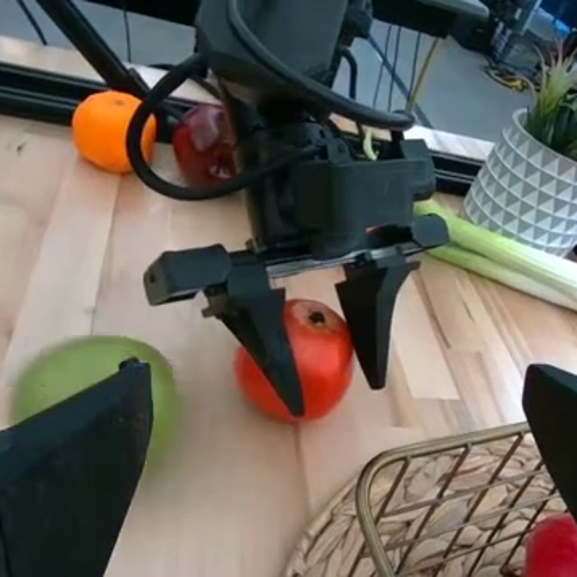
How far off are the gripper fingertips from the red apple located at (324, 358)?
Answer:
20.3 centimeters
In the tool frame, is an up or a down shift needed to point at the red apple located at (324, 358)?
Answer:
down
